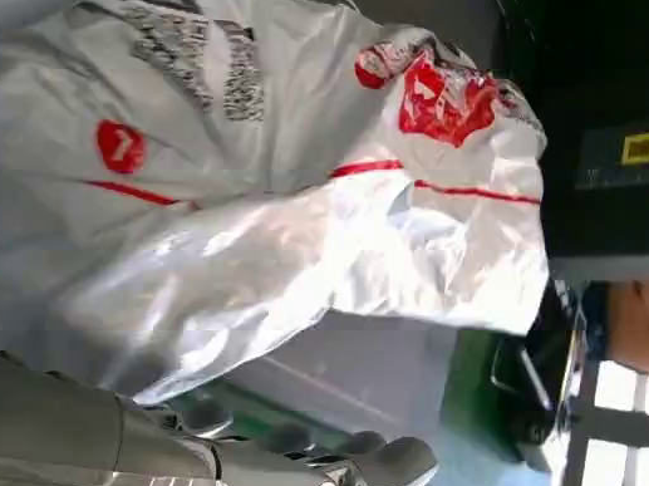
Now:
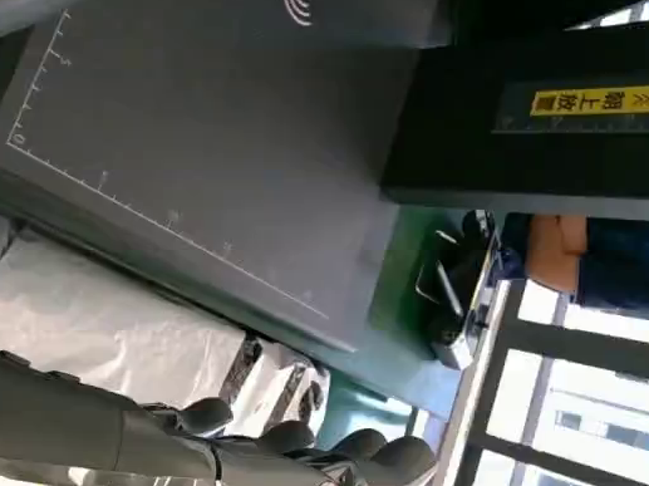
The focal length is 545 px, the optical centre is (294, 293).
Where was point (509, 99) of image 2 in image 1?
[589, 150]
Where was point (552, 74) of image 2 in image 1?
[643, 117]
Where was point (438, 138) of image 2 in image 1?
hidden
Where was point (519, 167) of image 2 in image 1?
[616, 225]
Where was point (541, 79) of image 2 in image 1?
[631, 122]
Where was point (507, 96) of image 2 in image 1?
[587, 146]
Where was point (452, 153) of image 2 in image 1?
hidden
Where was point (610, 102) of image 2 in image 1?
out of view
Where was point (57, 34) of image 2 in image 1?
hidden
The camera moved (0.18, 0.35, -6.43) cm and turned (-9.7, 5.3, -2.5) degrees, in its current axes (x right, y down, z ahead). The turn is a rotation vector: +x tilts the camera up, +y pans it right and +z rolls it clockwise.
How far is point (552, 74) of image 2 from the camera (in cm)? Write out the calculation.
Same point in image 1: (643, 117)
Lens distortion: small
With the camera's turn undone = (643, 117) rotated by (9.7, -5.3, 2.5) degrees = (606, 36)
Disparity in x = 606 - 552 = 54 px
Pixels from centre = 606 - 294 = 312 px
Depth = (focal length · move right - pixels from centre · move ahead) / disparity = (545 · 0.18 - 312 · (-6.43)) / 54 = (98.1 - (-2006.16)) / 54 = 2104.26 / 54 = 39.0 cm
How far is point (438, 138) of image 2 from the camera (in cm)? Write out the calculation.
Same point in image 1: hidden, so can't triangulate
Depth ≈ 43.3 cm
